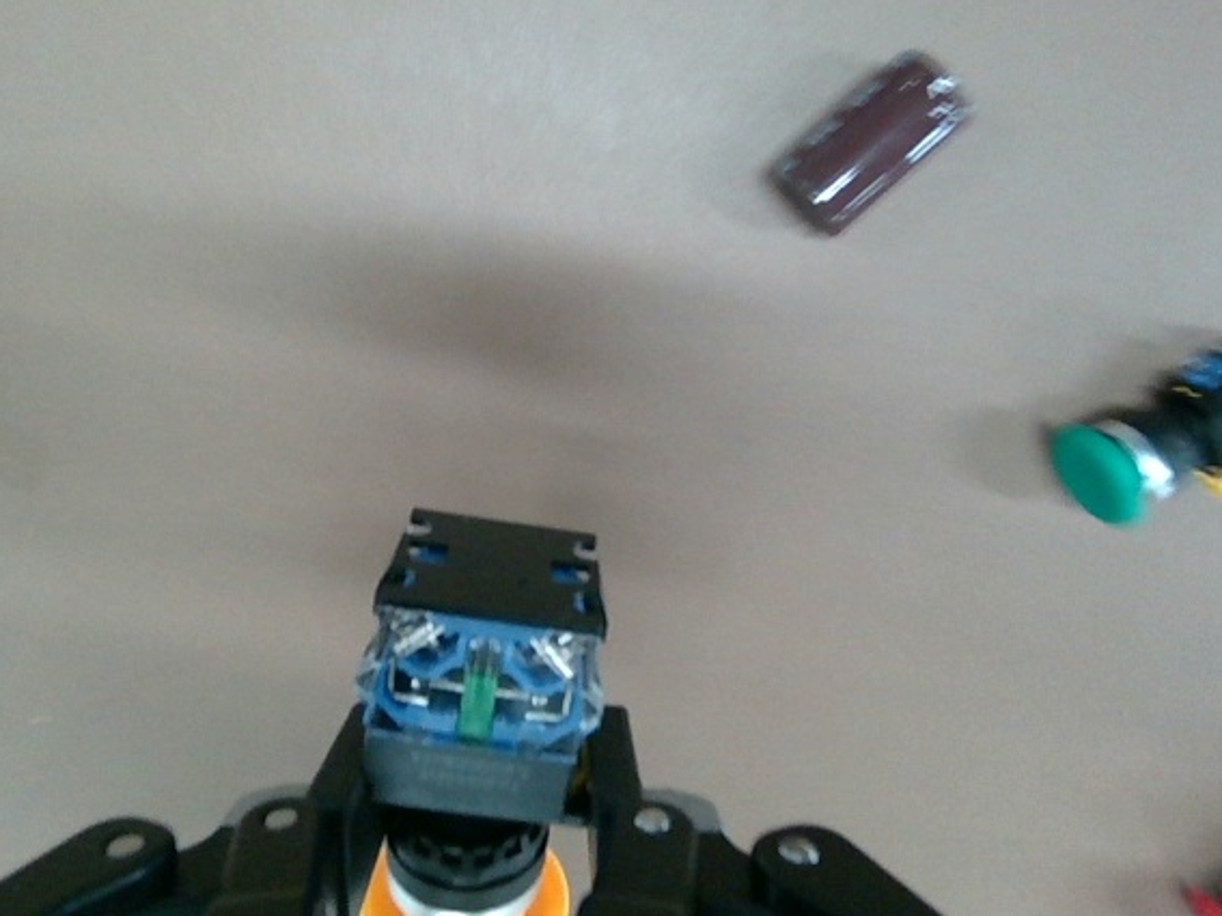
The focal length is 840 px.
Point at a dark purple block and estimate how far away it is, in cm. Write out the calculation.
Pixel: (904, 110)
Edge pixels: (839, 103), (904, 175)
Span in pixels = √((904 − 839)² + (175 − 103)²) = 97 px
Actual span ≈ 3.0 cm
Distance = focal length × actual span / span in pixels = 840 × 3.0 / 97 = 26.0 cm
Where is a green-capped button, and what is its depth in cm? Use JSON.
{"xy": [1100, 473], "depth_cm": 28.2}
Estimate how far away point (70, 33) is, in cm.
26.4
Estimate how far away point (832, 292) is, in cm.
28.7
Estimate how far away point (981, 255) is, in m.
0.283
